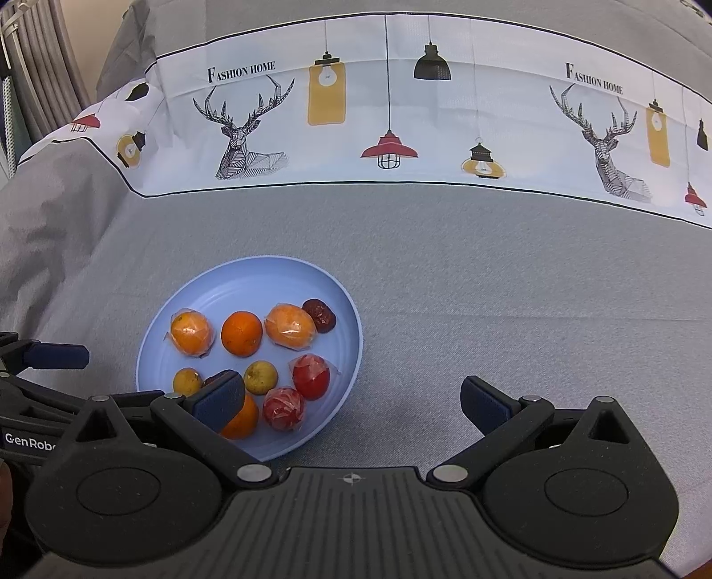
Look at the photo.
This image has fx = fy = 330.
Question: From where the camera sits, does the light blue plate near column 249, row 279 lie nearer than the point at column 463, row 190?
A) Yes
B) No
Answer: A)

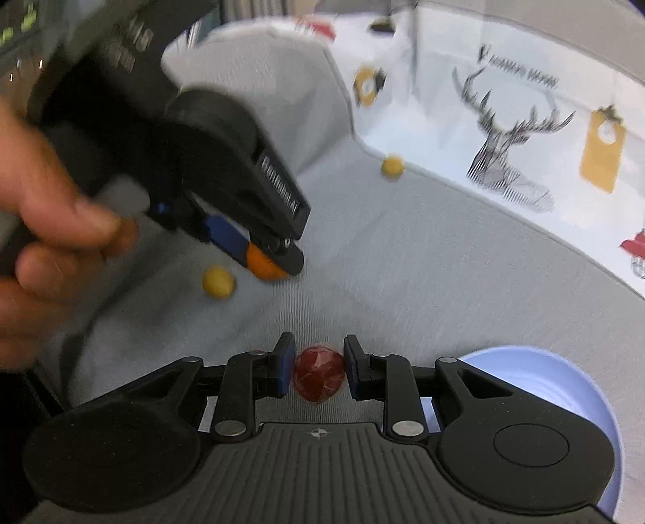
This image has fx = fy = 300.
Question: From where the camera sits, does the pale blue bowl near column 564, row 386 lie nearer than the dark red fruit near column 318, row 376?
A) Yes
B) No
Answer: B)

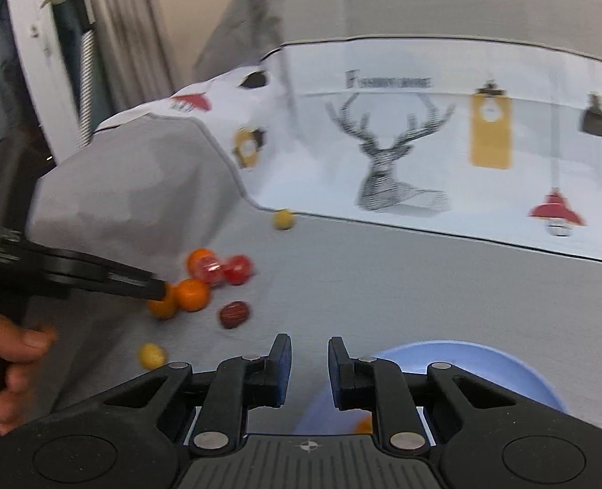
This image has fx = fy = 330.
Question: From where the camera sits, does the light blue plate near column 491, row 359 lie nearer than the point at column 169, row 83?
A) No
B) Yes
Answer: B)

